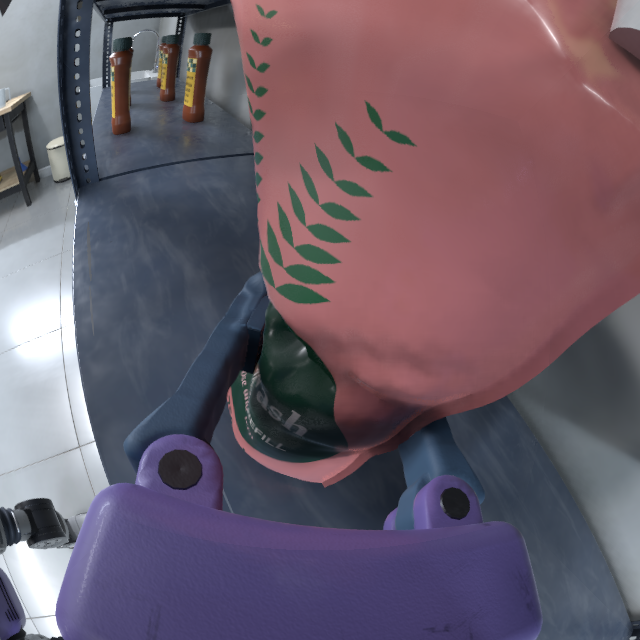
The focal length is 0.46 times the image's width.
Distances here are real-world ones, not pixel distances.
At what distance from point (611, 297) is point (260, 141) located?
8.8 centimetres

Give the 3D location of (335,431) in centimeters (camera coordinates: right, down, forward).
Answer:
(0.5, 3.4, 8.6)

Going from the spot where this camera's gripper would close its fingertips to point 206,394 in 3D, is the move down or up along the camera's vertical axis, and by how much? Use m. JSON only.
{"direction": "down", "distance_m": 0.022}

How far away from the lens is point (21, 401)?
2.516 feet

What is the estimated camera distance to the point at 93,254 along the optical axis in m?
0.27

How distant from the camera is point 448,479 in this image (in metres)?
0.06

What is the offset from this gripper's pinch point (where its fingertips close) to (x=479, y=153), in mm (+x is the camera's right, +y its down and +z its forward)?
(21, -21, -103)

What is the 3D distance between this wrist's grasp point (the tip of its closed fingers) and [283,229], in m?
0.07

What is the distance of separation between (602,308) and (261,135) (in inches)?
3.44

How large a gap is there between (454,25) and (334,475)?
0.596 feet

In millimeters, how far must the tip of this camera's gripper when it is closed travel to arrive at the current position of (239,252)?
229

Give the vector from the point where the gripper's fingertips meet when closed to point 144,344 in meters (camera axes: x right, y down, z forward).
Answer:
(-0.159, 0.024, 0.094)

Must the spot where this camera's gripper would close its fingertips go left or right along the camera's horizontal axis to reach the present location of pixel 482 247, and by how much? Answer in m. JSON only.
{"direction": "right", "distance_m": 0.024}

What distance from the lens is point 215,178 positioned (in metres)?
0.42

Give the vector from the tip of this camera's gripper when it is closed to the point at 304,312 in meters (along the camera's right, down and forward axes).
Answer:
(-0.005, 0.001, -0.061)

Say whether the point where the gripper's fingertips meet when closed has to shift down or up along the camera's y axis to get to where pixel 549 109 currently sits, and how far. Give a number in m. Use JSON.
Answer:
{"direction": "up", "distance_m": 0.023}

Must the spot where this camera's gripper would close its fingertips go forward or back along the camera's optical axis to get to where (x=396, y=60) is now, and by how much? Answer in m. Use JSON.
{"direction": "back", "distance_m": 0.105}

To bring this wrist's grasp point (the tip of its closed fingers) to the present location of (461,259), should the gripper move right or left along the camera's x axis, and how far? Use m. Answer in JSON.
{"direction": "right", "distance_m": 0.022}

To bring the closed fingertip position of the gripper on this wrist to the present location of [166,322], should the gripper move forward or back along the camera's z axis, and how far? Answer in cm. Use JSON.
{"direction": "forward", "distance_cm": 11.4}

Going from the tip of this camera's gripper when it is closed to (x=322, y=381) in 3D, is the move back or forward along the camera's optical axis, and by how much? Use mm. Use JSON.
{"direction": "back", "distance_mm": 52}
